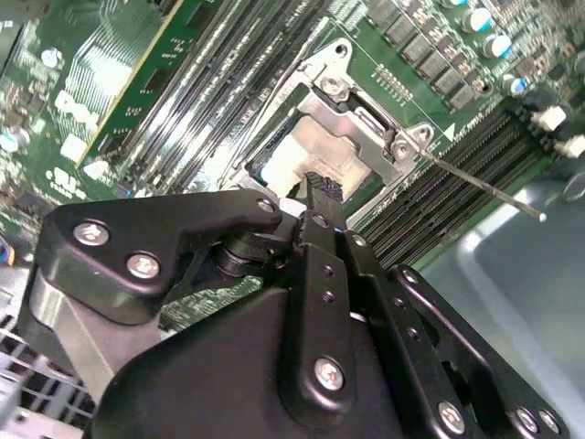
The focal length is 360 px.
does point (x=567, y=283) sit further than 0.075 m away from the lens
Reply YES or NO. YES
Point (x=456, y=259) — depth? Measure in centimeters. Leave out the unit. 20.0
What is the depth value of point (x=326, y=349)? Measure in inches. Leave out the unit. 2.7
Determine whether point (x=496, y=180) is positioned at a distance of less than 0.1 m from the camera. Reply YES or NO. NO
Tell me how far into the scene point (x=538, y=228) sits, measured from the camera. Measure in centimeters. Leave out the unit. 17.4
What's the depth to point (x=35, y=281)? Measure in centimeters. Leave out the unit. 6.8
